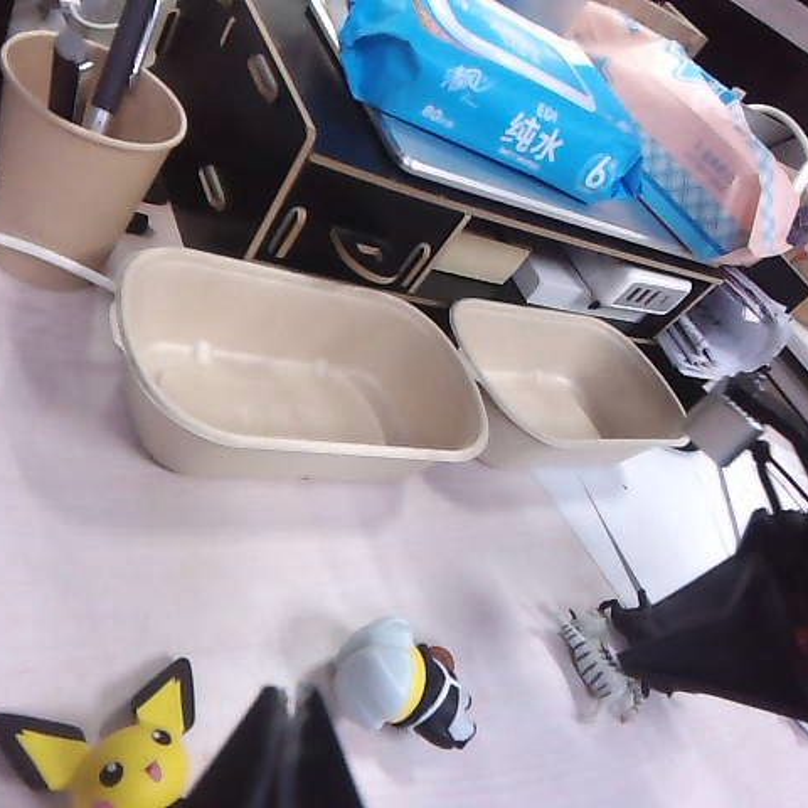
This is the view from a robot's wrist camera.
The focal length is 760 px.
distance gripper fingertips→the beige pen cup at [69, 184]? 11.0 inches
